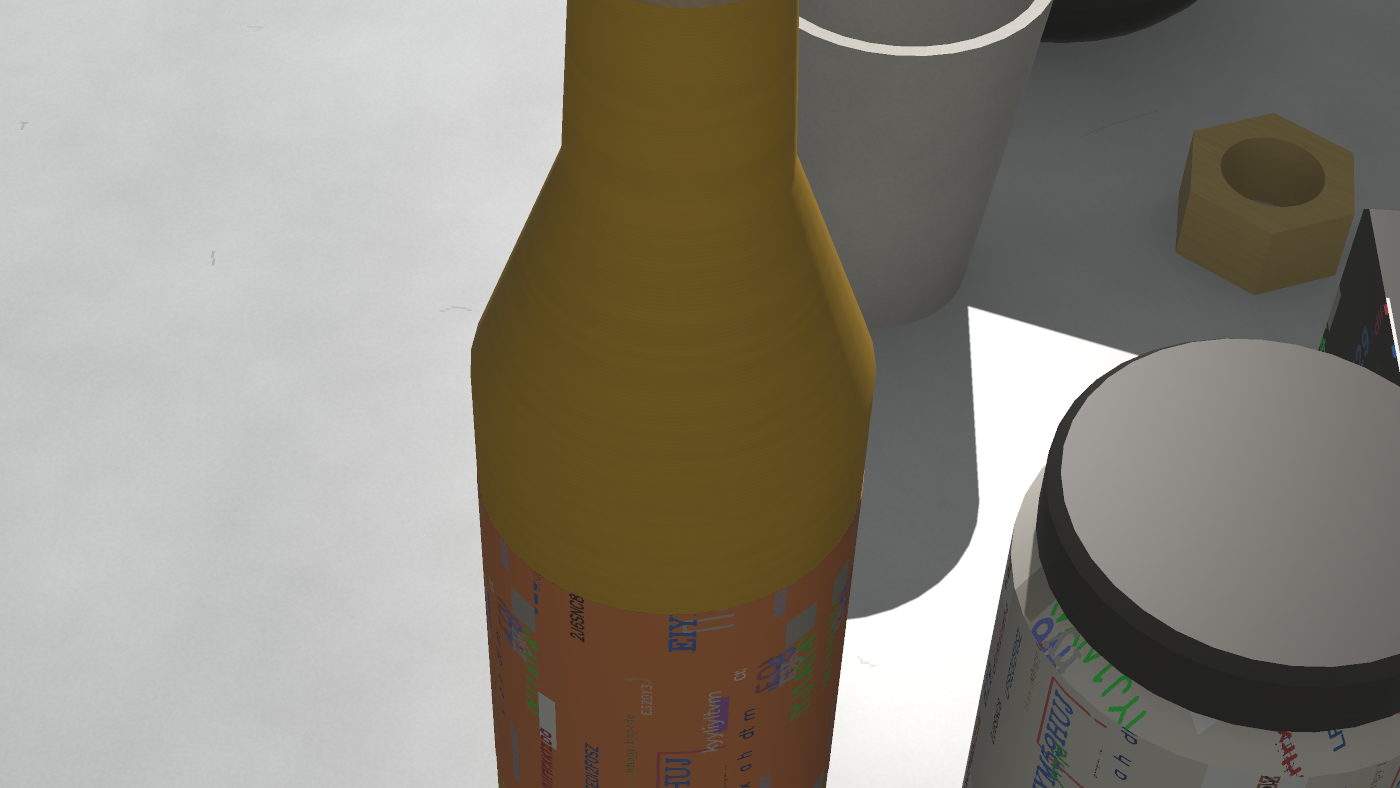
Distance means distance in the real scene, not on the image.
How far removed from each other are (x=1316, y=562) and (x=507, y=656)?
126mm

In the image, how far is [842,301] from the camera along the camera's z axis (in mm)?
325

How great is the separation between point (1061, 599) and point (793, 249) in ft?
0.236

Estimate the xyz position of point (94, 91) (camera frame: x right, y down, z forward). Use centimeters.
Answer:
(-15.5, -7.8, 59.0)

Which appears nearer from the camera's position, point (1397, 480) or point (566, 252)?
point (566, 252)

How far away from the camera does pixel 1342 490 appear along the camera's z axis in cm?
34.2

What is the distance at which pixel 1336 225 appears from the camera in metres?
0.541

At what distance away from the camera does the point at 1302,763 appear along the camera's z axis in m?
0.331

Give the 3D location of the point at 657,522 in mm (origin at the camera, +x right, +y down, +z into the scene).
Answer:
(-6, 18, 321)

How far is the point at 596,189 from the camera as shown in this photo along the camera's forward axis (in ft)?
0.984

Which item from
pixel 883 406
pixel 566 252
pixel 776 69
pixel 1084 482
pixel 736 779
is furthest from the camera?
pixel 883 406

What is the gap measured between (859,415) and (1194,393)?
5.8 cm

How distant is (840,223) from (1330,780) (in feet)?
0.692

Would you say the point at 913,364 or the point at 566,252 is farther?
the point at 913,364

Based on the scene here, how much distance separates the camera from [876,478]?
0.508 m

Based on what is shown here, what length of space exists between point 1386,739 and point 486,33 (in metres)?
0.350

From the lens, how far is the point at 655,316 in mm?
306

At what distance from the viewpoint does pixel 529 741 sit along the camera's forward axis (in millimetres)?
378

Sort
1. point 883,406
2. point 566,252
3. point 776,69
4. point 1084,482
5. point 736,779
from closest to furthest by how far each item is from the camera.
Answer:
point 776,69
point 566,252
point 1084,482
point 736,779
point 883,406

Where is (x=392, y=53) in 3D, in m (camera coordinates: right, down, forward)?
(-0.081, -0.089, 0.604)

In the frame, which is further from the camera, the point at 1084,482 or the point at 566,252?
the point at 1084,482

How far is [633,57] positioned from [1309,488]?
129 millimetres

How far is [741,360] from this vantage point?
0.311m
